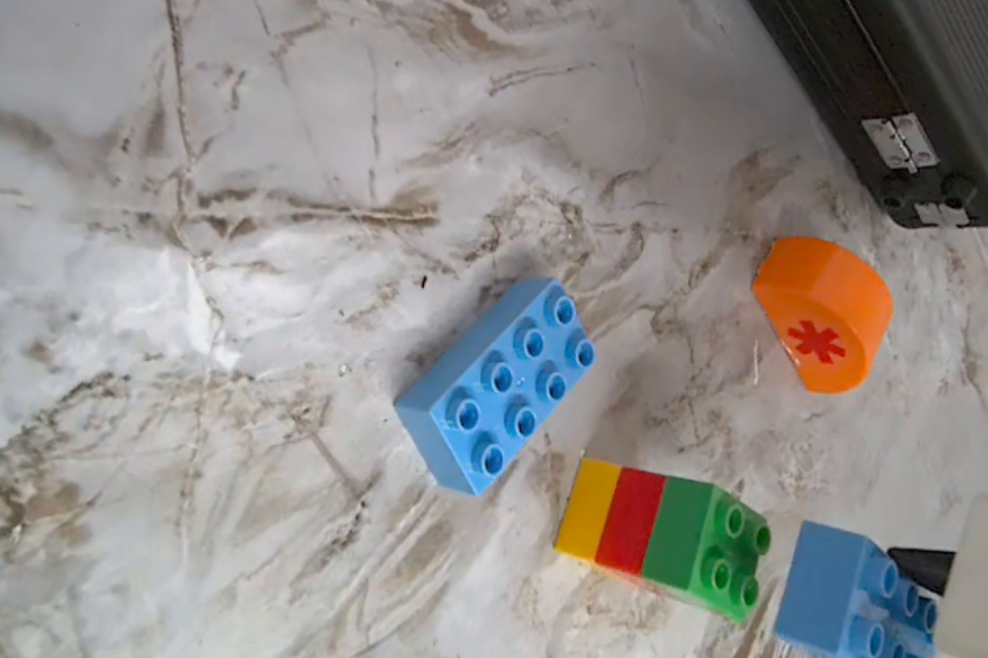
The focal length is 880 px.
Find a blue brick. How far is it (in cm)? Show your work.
Position in the image: (476, 407)
Endpoints: (426, 462), (576, 312)
Apparent span = √((576 - 426)² + (462 - 312)²) = 212 px
Physical span ≈ 6.5 cm
Distance = focal length × physical span / apparent span = 880 × 6.5 / 212 = 27.0 cm
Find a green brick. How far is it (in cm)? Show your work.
Position in the image: (712, 538)
Endpoints: (653, 532), (757, 562)
Apparent span = √((757 - 653)² + (562 - 532)²) = 108 px
Physical span ≈ 3.5 cm
Distance = focal length × physical span / apparent span = 880 × 3.5 / 108 = 28.5 cm
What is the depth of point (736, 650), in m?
0.366
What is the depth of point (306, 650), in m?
0.247
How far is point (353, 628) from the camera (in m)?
0.257
